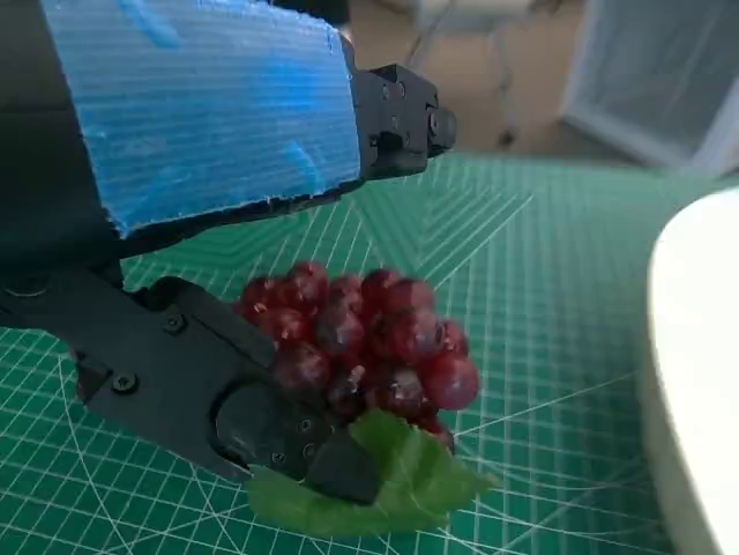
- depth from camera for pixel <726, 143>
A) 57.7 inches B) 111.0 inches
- A) 57.7 inches
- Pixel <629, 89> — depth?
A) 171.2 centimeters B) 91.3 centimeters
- A) 171.2 centimeters
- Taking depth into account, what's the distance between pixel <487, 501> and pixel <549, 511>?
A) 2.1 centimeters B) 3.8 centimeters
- A) 2.1 centimeters
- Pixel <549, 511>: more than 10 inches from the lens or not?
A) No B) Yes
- A) No
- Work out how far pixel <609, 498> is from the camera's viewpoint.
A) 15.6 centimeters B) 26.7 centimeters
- A) 15.6 centimeters
